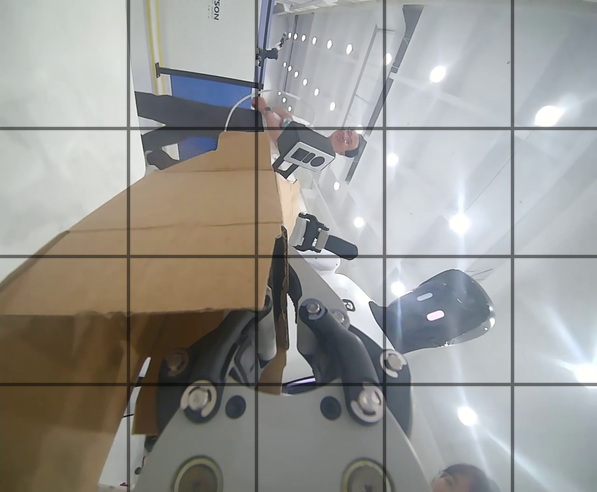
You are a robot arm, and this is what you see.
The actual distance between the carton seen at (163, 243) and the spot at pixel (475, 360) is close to 16.3 feet.
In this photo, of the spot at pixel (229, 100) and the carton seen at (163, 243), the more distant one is the spot at pixel (229, 100).
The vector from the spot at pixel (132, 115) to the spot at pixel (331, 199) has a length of 18.5 feet.
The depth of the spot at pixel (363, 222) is 16.6 feet.
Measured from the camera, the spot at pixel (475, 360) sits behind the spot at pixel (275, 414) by 11.2 feet.
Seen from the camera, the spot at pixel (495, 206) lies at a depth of 10.7 feet.
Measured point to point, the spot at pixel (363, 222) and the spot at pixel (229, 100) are 11.9 feet apart.
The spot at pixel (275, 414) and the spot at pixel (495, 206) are 15.2 feet apart.
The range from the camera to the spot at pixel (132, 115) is 1.8 feet.
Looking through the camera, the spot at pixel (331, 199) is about 19.2 feet away.
